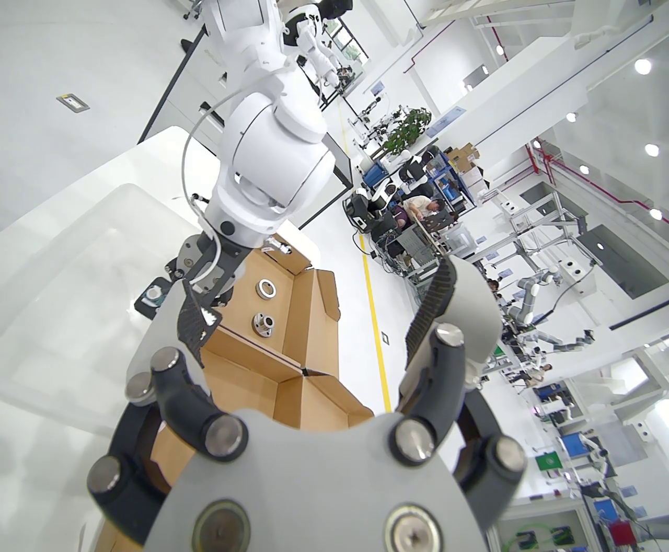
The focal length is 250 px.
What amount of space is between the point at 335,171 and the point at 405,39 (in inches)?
280.73

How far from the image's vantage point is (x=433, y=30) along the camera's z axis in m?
5.553

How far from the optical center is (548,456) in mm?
4942

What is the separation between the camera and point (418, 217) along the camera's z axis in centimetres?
434.5

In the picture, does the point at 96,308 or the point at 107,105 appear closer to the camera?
the point at 96,308

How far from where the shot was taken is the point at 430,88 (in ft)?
20.021

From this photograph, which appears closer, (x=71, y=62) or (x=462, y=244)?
(x=71, y=62)

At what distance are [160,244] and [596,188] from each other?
780.7 cm

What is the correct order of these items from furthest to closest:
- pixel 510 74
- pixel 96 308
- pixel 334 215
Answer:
pixel 510 74, pixel 334 215, pixel 96 308

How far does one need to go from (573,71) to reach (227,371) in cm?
608.2

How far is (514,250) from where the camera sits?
4.714m

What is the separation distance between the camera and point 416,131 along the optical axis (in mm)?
4781

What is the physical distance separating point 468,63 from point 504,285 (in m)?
5.439

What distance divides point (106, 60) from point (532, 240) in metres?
6.098

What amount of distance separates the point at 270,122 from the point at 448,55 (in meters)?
8.043

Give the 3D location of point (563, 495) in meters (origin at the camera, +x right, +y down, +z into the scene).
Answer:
(2.052, 1.954, 1.867)

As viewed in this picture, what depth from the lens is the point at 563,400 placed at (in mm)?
5091

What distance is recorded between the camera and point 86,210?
391 millimetres

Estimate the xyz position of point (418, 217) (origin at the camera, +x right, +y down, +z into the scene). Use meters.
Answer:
(1.616, -0.848, 4.334)

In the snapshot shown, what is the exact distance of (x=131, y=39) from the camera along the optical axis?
2218mm

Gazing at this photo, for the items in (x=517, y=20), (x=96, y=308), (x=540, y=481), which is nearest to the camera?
(x=96, y=308)

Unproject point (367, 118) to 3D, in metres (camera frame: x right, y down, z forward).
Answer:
(1.026, -3.547, 5.939)

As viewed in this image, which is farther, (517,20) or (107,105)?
(517,20)
